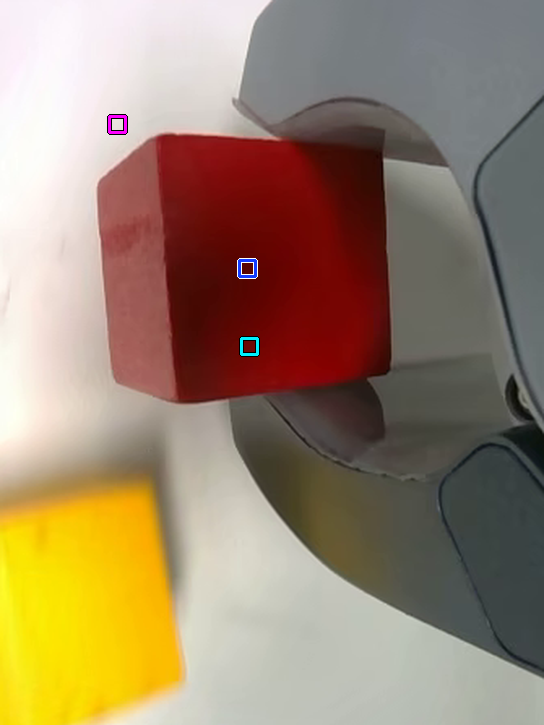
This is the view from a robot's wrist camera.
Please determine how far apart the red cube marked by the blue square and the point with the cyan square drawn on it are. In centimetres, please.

1.2 cm

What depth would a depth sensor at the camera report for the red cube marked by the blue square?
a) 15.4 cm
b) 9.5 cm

b

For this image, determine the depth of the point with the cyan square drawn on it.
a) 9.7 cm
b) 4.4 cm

a

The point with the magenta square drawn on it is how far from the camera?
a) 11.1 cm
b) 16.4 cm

b

